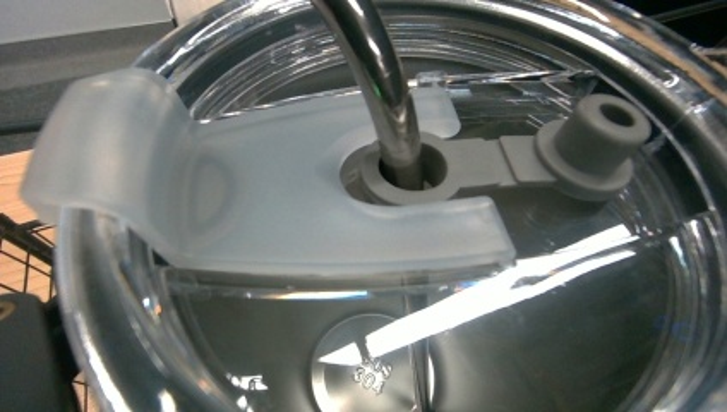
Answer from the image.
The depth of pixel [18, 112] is 1.20 meters.
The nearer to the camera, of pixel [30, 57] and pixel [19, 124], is pixel [19, 124].
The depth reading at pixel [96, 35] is 1.39 meters.
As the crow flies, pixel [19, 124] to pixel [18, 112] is 0.07 meters.
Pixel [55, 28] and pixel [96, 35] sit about 0.12 meters from each other.
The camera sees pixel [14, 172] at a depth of 0.25 meters.
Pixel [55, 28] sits 1.32 meters from the camera.
